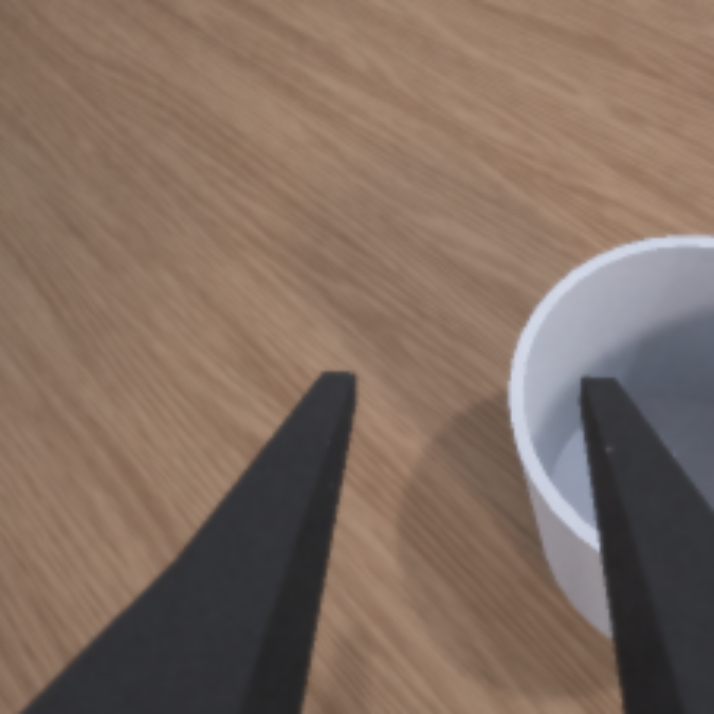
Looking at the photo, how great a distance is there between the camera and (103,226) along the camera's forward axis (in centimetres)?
35.8

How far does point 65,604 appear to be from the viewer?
0.921ft

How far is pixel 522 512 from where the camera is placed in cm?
25.1

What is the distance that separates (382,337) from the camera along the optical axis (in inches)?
11.56

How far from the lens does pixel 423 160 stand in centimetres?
32.9

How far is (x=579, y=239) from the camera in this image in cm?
29.0

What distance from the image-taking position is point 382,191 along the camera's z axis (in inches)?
12.85
